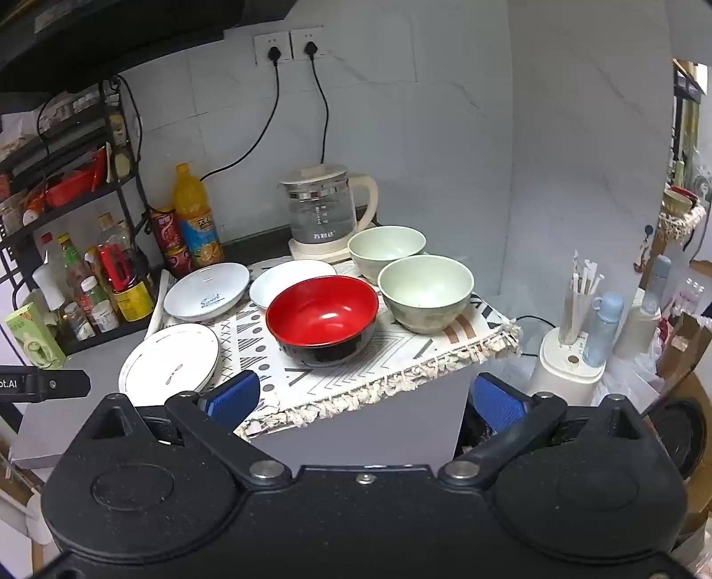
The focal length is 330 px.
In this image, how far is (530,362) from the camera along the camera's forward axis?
104.0cm

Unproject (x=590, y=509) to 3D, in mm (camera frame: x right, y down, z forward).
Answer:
(38, 36, 38)

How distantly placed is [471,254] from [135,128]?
1.127 meters

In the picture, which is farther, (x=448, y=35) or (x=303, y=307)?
(x=448, y=35)

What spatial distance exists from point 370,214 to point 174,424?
2.375 feet

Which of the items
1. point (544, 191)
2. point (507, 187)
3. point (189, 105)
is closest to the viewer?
point (189, 105)

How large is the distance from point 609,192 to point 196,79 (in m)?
1.098

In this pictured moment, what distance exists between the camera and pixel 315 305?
0.539 metres

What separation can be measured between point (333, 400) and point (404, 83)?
0.801 metres

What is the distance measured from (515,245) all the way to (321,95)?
873 millimetres

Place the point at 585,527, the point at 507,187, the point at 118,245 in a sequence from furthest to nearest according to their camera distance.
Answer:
the point at 507,187 → the point at 118,245 → the point at 585,527

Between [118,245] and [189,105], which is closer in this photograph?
[118,245]

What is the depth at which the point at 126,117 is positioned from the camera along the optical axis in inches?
20.97

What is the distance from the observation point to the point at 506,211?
113.3 centimetres

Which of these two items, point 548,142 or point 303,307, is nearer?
point 303,307

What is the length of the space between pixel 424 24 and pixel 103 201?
0.964 meters

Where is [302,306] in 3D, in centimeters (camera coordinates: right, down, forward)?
(-10.2, 1.9, 53.1)

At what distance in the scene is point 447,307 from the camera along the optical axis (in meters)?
0.461

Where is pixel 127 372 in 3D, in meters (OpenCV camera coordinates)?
(-0.413, 0.135, 0.457)

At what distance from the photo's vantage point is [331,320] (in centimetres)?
53.2

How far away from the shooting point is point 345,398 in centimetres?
45.5

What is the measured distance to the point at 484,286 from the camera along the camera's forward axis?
1.272m

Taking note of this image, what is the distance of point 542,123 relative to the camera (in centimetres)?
84.0
